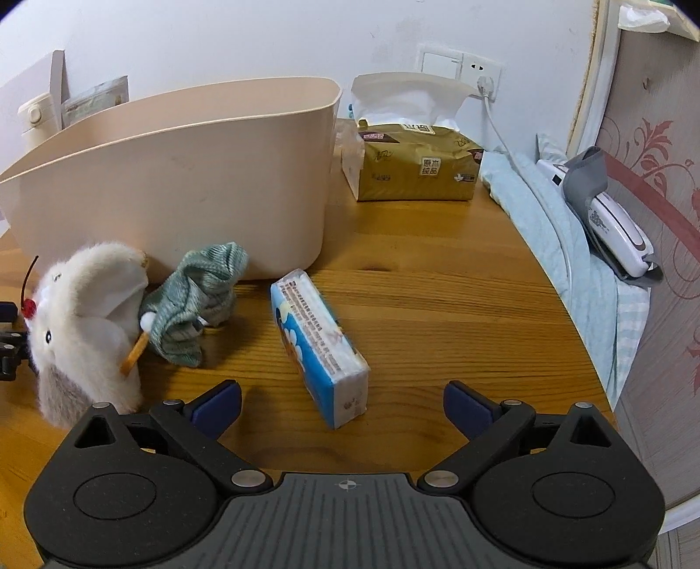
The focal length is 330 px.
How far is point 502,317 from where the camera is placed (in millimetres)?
217

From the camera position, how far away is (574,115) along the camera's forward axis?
520 mm

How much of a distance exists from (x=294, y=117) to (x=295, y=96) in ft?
0.63

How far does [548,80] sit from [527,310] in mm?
625

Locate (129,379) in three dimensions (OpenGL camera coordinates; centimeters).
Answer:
(-11.2, -3.7, -13.9)

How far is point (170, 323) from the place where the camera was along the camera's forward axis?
0.488 feet

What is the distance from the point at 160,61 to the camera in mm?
434

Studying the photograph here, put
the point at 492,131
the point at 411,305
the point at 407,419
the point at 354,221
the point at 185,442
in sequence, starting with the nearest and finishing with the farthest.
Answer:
1. the point at 185,442
2. the point at 407,419
3. the point at 411,305
4. the point at 354,221
5. the point at 492,131

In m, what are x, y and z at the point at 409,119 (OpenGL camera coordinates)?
(0.066, 0.200, -0.302)

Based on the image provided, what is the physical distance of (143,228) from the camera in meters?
0.17

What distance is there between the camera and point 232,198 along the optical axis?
0.16 meters

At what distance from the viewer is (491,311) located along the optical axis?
0.22 m

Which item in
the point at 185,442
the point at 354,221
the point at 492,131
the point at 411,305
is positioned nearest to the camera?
the point at 185,442

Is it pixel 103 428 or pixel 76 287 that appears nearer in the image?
pixel 103 428

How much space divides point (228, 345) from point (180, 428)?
0.12 m

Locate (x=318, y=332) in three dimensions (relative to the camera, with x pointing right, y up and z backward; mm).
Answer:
(-12, -10, -139)

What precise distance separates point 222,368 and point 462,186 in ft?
0.96

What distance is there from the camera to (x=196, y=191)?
155 millimetres

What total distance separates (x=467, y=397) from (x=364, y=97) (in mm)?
294

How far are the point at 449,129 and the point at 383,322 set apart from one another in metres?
0.25

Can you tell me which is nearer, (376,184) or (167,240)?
(167,240)

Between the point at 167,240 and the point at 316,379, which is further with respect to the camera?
the point at 167,240

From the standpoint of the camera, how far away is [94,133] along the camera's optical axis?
254 millimetres
